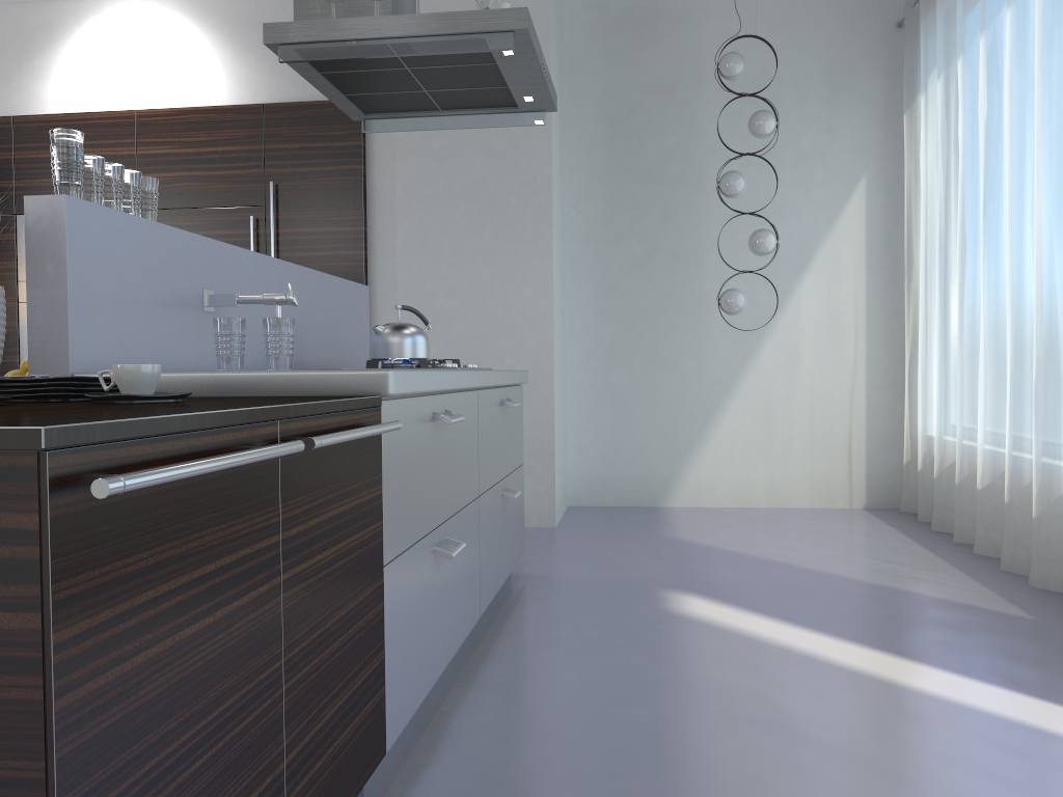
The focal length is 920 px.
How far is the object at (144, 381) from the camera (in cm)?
160.0
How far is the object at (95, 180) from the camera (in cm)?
218.1
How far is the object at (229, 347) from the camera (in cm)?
208.9
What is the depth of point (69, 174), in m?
2.066
